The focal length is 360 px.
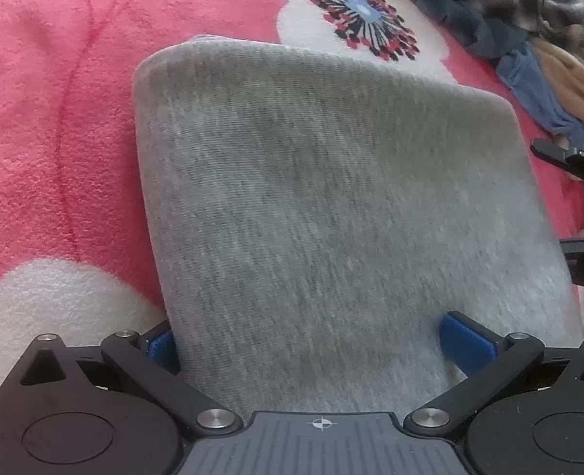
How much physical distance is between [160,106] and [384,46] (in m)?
0.229

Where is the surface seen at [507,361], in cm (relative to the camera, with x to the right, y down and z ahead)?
(5.3, 3.2, 7.5)

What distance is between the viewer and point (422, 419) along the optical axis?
0.197 ft

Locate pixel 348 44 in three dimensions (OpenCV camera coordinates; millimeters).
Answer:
(41, -148, 247)

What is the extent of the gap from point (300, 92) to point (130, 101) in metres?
0.085

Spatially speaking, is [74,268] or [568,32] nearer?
[74,268]

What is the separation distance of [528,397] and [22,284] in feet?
0.533

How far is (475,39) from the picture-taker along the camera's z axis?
36.8cm

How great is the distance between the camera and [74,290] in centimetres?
12.0

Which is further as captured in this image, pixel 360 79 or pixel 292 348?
pixel 360 79

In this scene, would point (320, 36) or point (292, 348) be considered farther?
point (320, 36)

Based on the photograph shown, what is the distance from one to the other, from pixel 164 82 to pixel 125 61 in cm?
6.2

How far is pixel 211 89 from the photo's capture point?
0.122m

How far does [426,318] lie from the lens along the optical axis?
133 mm

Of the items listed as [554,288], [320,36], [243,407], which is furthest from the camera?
[320,36]

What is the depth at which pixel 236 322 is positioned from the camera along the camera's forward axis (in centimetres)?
11.0

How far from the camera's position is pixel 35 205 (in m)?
0.120

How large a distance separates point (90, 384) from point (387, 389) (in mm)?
97

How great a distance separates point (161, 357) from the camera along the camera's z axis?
103mm

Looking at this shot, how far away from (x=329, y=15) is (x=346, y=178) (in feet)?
0.635

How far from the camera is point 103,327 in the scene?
0.121m

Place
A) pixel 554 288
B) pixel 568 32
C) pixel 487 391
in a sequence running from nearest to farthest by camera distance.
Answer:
pixel 487 391 → pixel 554 288 → pixel 568 32

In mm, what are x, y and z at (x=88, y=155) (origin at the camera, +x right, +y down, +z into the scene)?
(-90, -34, 137)
